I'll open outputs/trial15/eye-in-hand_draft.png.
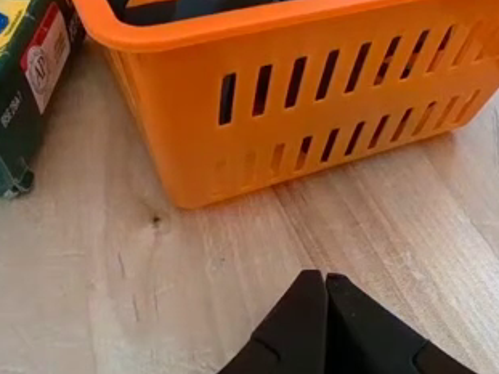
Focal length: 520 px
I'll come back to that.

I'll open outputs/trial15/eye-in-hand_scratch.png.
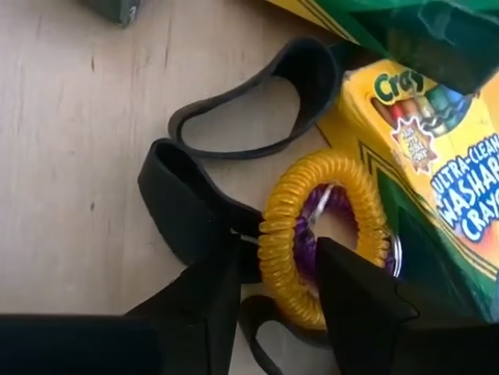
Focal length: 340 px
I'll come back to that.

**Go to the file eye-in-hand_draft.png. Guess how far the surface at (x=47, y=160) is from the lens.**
0.120 meters

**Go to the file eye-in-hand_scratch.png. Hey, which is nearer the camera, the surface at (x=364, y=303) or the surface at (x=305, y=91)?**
the surface at (x=364, y=303)

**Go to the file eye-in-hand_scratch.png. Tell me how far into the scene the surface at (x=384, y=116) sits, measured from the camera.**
0.114 meters

